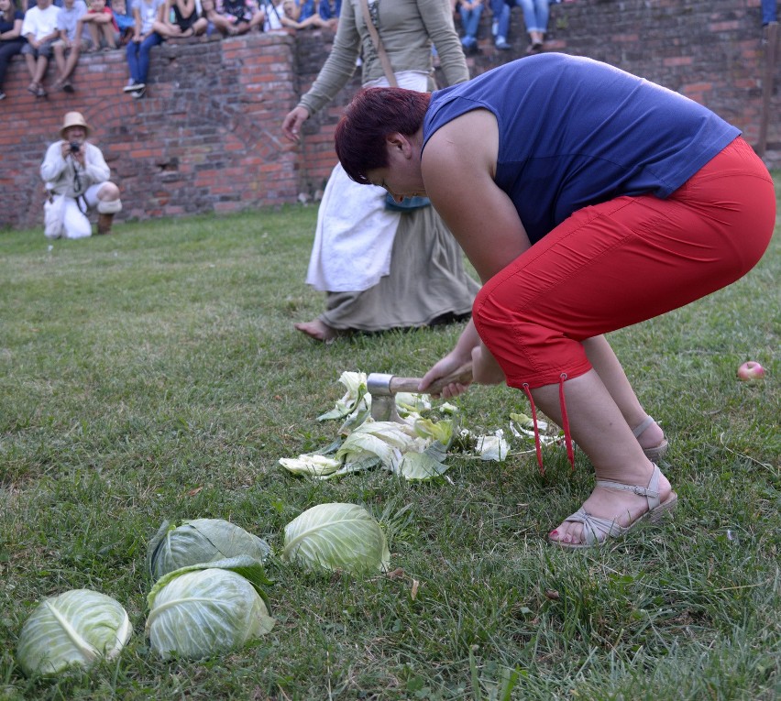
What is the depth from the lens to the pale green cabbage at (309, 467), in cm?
285.0
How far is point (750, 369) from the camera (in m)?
3.47
